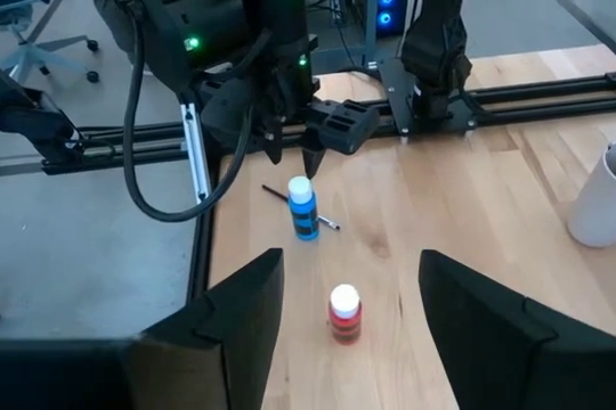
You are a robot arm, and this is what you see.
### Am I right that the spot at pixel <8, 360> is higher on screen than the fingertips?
nope

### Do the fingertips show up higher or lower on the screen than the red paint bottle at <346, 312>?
higher

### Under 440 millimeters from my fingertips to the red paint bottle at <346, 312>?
yep

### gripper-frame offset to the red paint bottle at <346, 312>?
13 millimeters to the right, 163 millimeters down, 192 millimeters forward

